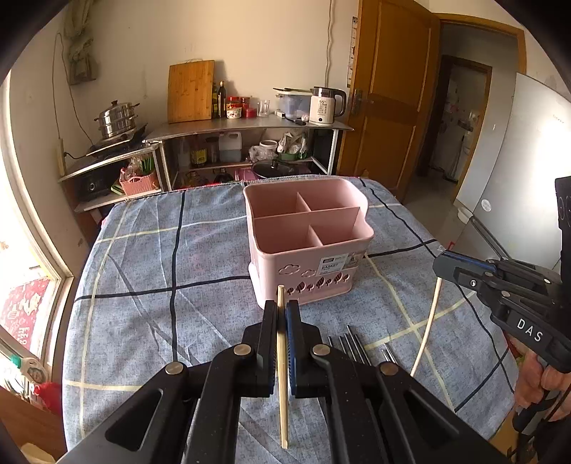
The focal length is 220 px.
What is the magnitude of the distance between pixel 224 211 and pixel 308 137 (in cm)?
131.0

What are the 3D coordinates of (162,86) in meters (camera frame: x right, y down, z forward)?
(-0.808, -1.098, 1.001)

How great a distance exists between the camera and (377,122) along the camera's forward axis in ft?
4.068

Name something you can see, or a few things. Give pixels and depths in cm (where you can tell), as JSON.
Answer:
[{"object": "blue checked cloth", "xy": [150, 271], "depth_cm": 31.9}, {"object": "kettle", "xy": [324, 105], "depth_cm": 101.9}, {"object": "steamer pot", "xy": [116, 120], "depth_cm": 80.8}, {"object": "wooden chopstick", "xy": [283, 375]}, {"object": "pink chopstick basket", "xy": [307, 228], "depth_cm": 26.9}, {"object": "metal shelf", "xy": [249, 124], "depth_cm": 107.5}]

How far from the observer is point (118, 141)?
32.33 inches

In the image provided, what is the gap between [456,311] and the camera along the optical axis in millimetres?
289

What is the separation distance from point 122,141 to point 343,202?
1184 millimetres

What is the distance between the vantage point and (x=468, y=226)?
0.752 meters

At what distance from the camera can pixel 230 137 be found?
1.300m

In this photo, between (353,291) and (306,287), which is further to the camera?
(353,291)

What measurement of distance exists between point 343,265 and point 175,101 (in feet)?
4.913

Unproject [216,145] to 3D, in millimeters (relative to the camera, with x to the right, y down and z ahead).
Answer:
(-456, -712, 1327)

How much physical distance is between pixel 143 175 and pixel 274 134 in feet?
3.167

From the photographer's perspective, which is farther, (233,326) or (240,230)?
(240,230)

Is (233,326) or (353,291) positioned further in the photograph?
(353,291)

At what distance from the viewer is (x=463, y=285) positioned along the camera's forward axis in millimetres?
119

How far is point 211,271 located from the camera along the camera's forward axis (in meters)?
0.332

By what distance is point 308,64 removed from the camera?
1.145 m
